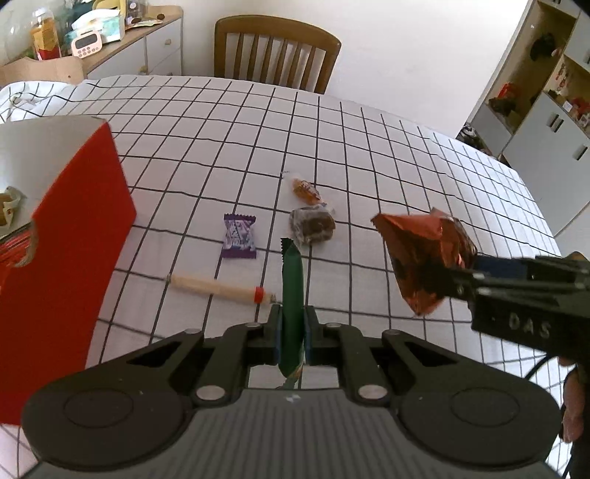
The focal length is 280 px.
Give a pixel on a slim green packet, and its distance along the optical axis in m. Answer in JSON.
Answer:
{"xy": [292, 295], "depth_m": 0.126}

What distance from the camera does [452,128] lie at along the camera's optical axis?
41.60 inches

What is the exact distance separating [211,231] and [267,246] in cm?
5.2

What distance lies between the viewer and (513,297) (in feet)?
0.28

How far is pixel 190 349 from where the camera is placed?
78mm

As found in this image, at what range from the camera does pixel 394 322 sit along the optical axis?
0.23 metres

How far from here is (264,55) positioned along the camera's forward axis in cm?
84.7

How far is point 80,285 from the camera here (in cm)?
15.2

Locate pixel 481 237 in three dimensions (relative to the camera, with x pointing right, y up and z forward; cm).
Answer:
(26.0, 1.1, 31.4)

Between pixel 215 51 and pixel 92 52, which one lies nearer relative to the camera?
pixel 92 52

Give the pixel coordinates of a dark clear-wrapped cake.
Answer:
(312, 225)

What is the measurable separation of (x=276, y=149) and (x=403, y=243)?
0.21 m

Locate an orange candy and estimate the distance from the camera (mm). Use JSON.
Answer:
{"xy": [304, 190], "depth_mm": 274}

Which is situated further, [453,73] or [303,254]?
[453,73]

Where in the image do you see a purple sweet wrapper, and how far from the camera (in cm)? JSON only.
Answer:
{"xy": [240, 236], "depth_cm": 23.5}

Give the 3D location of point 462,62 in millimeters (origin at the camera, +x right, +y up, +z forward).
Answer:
(696, 747, 774)

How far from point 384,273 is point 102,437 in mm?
251

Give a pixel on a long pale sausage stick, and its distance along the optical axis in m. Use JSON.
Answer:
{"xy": [218, 287], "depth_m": 0.210}

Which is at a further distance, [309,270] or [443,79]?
[443,79]

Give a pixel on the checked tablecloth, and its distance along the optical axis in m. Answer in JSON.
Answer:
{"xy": [406, 155], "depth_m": 0.375}

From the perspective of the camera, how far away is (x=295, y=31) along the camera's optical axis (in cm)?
72.6

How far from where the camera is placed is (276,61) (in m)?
0.86

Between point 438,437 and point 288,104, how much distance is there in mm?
436
